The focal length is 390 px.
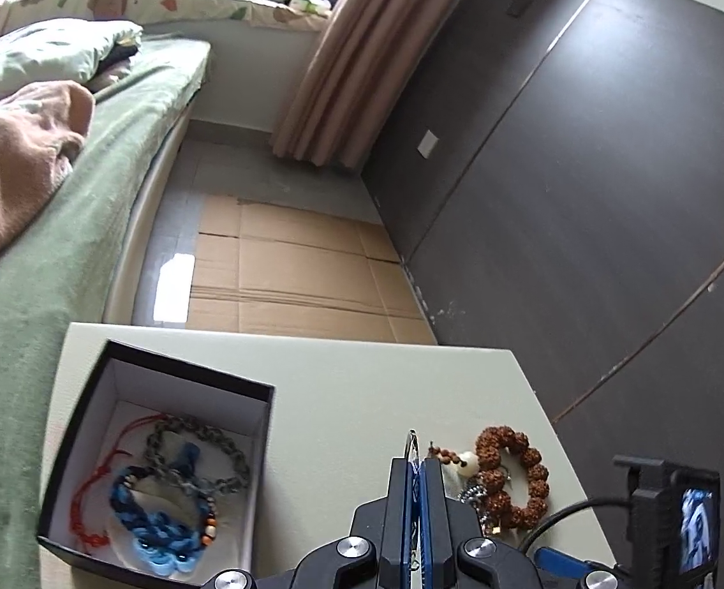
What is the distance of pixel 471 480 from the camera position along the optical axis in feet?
0.879

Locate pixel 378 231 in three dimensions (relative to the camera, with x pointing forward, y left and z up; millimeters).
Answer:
(1466, -59, 236)

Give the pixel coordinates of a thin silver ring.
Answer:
(413, 445)

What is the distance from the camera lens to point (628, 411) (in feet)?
1.842

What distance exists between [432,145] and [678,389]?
1089mm

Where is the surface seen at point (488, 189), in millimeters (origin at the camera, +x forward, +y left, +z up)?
(1011, -333, 297)

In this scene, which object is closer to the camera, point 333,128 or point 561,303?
point 561,303

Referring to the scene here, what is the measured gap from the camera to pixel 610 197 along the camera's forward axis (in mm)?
667

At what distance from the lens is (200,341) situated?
281mm

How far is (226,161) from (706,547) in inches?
65.50

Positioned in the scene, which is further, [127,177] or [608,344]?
[608,344]

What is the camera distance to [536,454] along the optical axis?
0.972ft

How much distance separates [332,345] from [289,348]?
0.039 metres

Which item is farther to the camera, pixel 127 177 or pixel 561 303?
pixel 561 303

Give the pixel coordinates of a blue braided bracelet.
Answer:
(161, 524)

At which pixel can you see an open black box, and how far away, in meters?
[91,410], 0.167 meters

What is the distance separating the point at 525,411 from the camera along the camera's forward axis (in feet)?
1.167

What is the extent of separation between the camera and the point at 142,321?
2.587 ft

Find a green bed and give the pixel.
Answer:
[46,256]

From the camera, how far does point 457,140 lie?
3.840ft

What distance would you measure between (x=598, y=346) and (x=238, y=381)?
2.249ft
